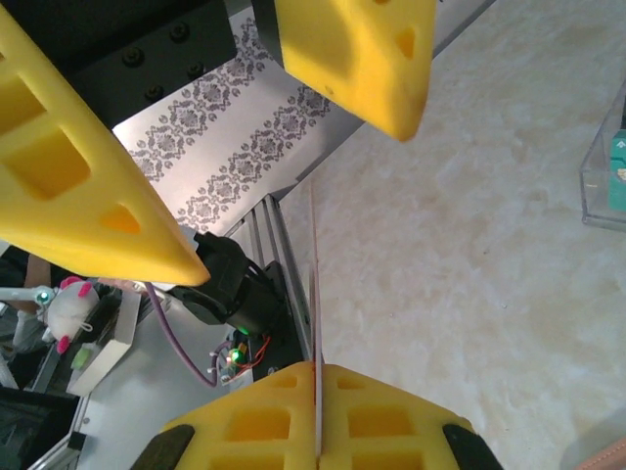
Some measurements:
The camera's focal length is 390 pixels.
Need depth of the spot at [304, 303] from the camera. That's 49.8 cm.
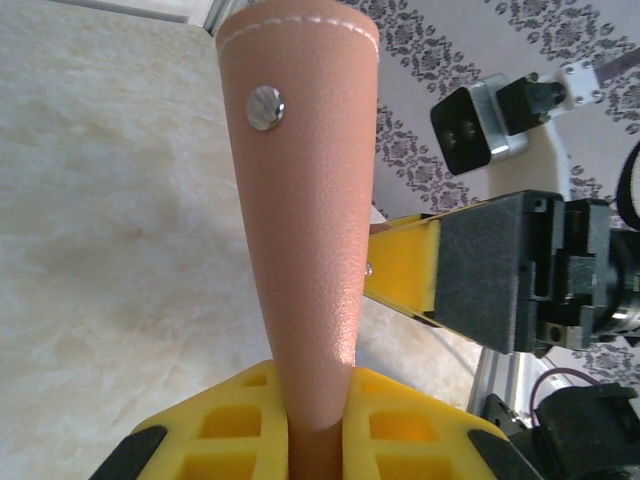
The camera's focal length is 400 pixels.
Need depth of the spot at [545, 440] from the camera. That's 35.6 cm.
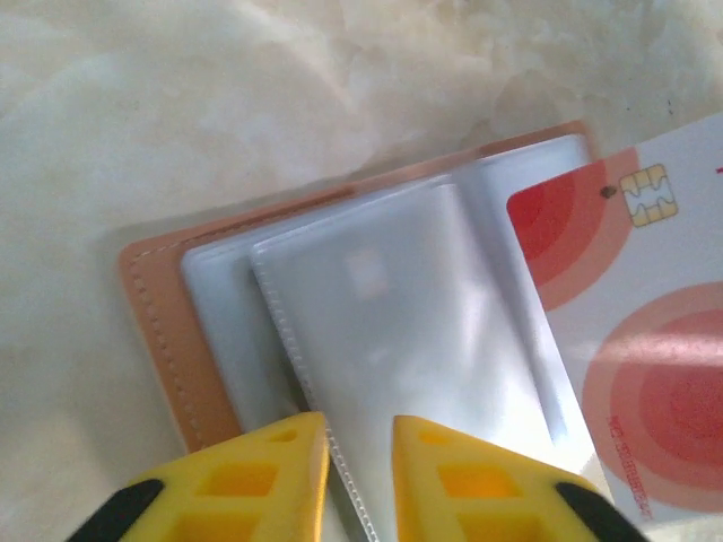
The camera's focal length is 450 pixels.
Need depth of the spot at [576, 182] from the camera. That's 9.4 cm.
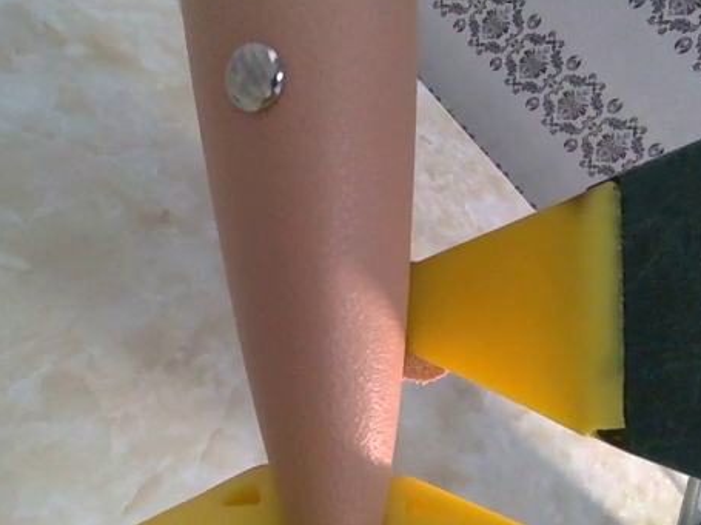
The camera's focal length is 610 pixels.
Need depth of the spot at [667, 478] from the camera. That's 46.0 cm.
